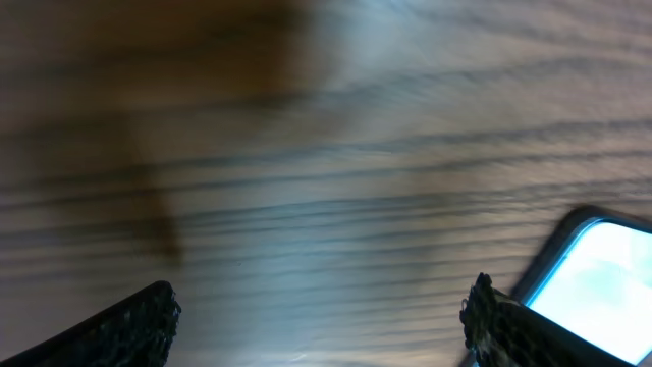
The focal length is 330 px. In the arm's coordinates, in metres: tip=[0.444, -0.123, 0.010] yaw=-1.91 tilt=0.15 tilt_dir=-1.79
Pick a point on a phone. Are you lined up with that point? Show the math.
Phone: at (585, 284)
Going straight down, the gripper lands at: (317, 268)
Offset right in the picture ≈ 0.098 m
Offset up in the picture ≈ -0.012 m
Picture right, in the arm's axes = (cos(yaw), sin(yaw)) = (cos(-1.91), sin(-1.91)) = (-0.333, -0.943)
Picture up, in the arm's axes = (-sin(yaw), cos(yaw)) = (0.943, -0.333)
Move = offset right × picture right + offset up × picture up = 0.098 × (-0.333, -0.943) + (-0.012) × (0.943, -0.333) = (-0.044, -0.088) m
Target = tip + move = (0.444, -0.123) + (-0.044, -0.088) = (0.400, -0.211) m
Distance to move = √((-0.044)² + (-0.088)²) = 0.098 m
Lined up (within 0.02 m)? 0.098 ≥ 0.02, so no
